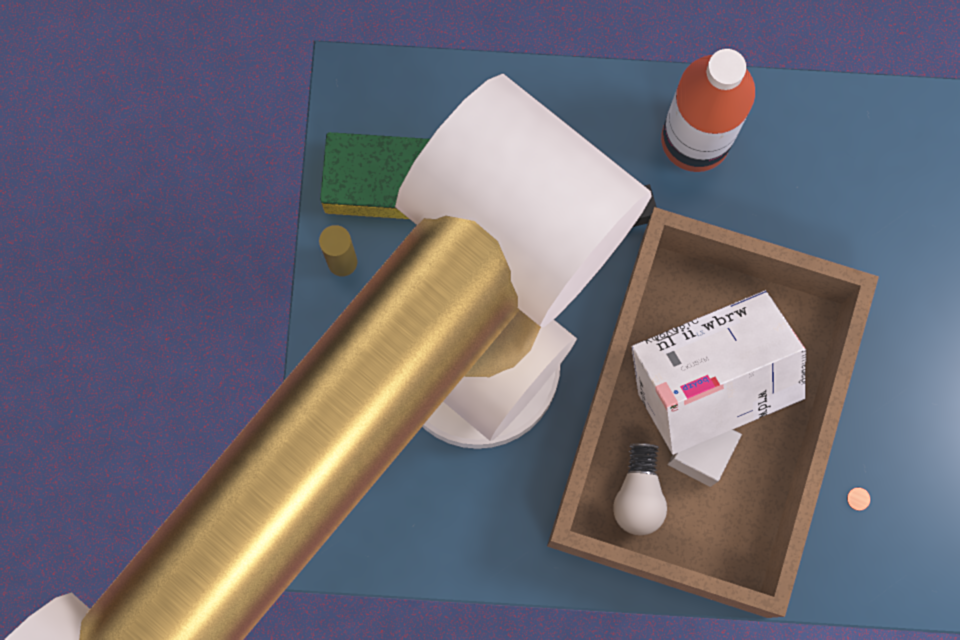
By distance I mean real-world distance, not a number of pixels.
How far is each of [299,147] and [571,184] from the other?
152.3 cm

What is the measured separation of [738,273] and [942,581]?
0.322 metres

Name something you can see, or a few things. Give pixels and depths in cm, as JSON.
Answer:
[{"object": "bulb", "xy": [641, 493], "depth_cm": 129.8}, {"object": "cylinder", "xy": [338, 250], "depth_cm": 131.1}]

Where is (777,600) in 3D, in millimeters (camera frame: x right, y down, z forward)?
(243, 229, 1252)

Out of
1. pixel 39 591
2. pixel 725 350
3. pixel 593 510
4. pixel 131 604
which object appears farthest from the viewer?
pixel 39 591

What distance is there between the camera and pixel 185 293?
7.676ft

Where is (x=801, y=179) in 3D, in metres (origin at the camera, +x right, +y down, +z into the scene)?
(0.295, -0.129, 1.404)

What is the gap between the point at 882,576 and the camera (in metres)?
1.330

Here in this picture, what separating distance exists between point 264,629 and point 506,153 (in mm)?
1467

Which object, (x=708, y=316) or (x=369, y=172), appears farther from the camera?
(x=369, y=172)

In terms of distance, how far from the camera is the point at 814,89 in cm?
142.2

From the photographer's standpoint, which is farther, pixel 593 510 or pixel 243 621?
pixel 593 510

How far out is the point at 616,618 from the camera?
2241 mm

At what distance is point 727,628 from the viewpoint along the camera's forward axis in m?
2.239

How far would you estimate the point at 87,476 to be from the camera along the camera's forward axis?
89.83 inches

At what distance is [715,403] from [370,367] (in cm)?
42.6

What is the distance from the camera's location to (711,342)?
1260 millimetres

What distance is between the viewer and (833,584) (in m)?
1.329
